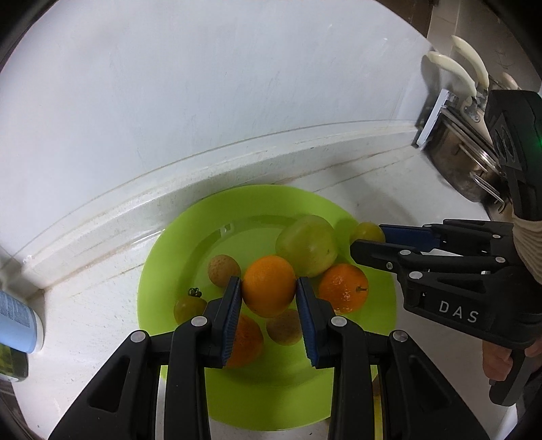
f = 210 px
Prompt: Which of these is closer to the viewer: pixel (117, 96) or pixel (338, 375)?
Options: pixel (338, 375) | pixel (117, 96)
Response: pixel (338, 375)

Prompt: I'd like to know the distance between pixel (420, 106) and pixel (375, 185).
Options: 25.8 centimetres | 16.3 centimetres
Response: 25.8 centimetres

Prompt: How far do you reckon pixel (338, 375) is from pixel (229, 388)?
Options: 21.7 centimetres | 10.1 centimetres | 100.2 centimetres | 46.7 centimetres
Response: 10.1 centimetres

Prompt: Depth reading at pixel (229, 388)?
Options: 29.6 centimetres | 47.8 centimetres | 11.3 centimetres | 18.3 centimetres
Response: 11.3 centimetres

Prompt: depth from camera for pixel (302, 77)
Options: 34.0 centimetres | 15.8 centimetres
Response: 15.8 centimetres

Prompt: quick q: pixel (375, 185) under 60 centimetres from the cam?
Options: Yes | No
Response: Yes

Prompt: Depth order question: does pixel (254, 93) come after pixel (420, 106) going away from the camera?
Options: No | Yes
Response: No

